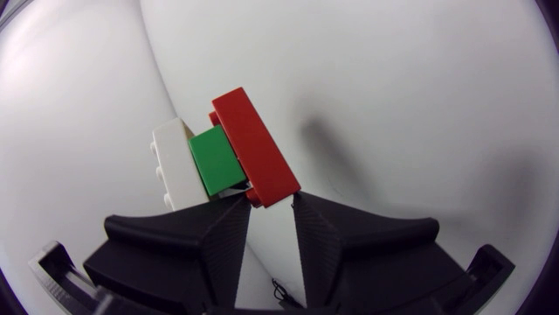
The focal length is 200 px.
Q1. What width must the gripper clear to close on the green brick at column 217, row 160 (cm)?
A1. about 2.1 cm

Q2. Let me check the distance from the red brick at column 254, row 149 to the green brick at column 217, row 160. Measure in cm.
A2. about 1.9 cm

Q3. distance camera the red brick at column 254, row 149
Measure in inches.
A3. about 3.9 in

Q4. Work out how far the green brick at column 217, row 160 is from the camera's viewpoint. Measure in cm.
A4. about 9.7 cm

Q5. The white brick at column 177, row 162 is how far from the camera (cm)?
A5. about 9.6 cm

